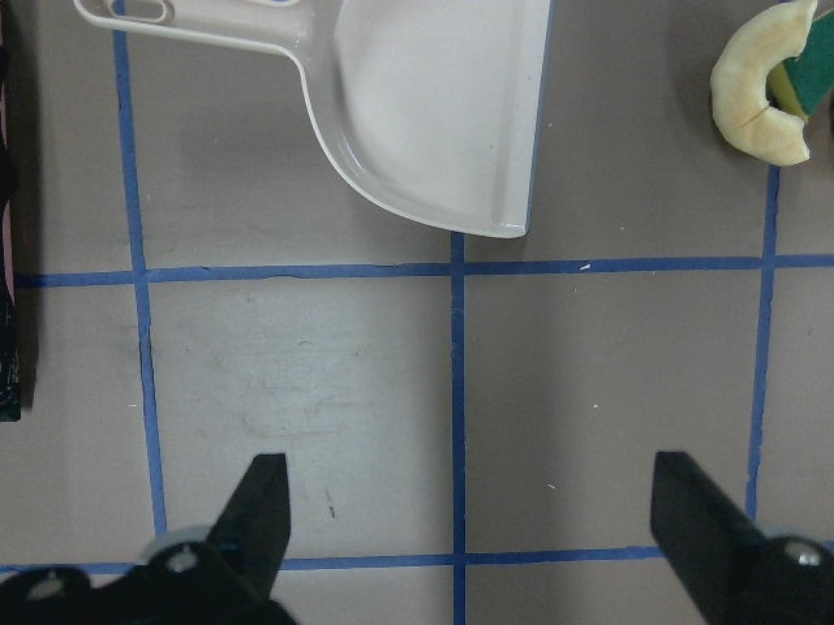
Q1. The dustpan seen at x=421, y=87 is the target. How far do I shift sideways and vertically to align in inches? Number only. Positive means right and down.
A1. -1, -5

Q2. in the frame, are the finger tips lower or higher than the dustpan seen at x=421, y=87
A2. lower

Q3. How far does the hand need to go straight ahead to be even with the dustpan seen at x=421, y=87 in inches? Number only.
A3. 12

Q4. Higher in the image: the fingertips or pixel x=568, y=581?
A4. the fingertips

